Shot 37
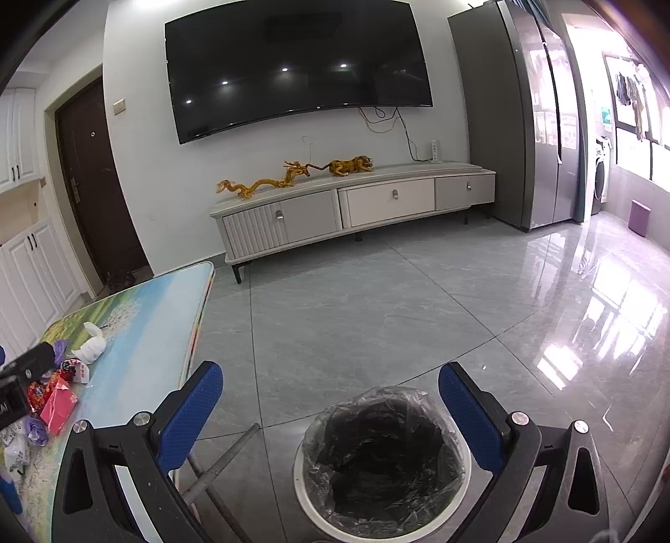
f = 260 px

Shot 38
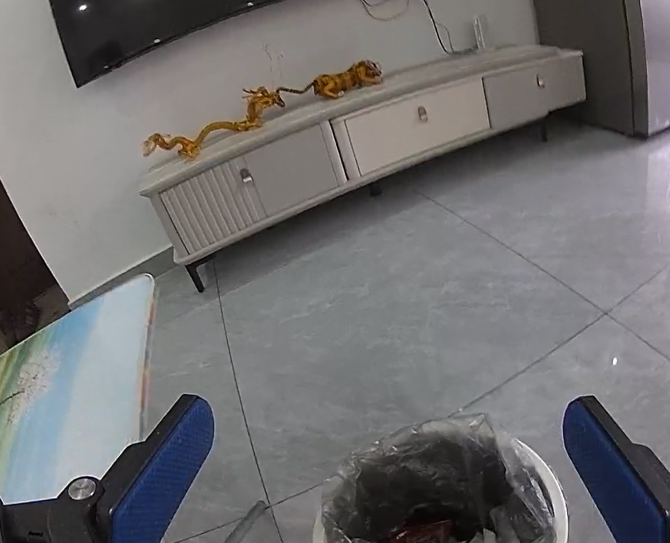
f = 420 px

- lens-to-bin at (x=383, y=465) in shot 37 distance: 0.40 metres.
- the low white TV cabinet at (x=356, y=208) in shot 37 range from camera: 1.32 metres.
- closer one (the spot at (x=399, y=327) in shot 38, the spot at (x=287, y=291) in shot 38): The spot at (x=399, y=327) in shot 38.
